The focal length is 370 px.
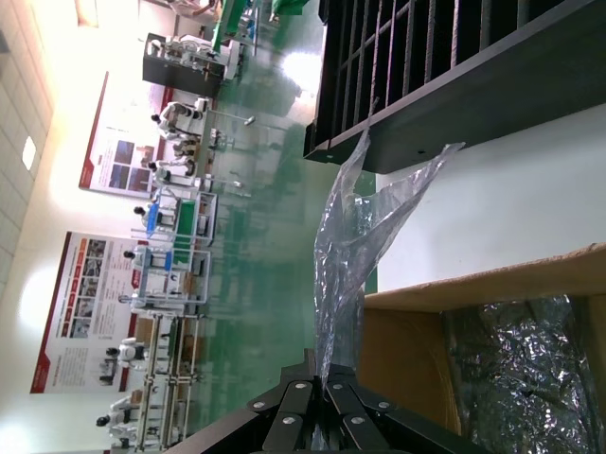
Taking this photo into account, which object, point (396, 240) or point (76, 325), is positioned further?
point (76, 325)

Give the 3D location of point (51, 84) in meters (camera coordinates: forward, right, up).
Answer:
(6.905, -4.678, 2.645)

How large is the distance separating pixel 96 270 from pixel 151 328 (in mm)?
1632

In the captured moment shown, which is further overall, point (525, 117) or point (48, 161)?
point (48, 161)

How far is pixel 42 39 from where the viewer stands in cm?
635.9

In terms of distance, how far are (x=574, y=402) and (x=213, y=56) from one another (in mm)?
7308

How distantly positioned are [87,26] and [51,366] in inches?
265.43

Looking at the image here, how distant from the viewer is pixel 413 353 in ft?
1.50

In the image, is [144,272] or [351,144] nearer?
[351,144]

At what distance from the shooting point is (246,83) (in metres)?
6.20

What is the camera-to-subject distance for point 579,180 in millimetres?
353

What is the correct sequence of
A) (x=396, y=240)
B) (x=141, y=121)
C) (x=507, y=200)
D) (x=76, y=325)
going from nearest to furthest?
1. (x=507, y=200)
2. (x=396, y=240)
3. (x=76, y=325)
4. (x=141, y=121)

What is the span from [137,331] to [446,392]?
7064 millimetres

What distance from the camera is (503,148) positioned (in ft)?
1.45

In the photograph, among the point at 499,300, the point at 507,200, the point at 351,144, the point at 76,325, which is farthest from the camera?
the point at 76,325

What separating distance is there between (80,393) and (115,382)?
22.51 inches

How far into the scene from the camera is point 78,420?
252.31 inches

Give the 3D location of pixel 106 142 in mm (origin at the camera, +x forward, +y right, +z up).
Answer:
(7443, -3912, 1674)

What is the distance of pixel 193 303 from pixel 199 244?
3.487 ft

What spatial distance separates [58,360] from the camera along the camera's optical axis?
21.216 feet

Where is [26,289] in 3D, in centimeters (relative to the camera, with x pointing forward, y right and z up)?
(648.5, -484.4, -114.3)

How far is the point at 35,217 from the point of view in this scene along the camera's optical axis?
6767 millimetres

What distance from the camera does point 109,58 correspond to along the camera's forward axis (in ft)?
25.24
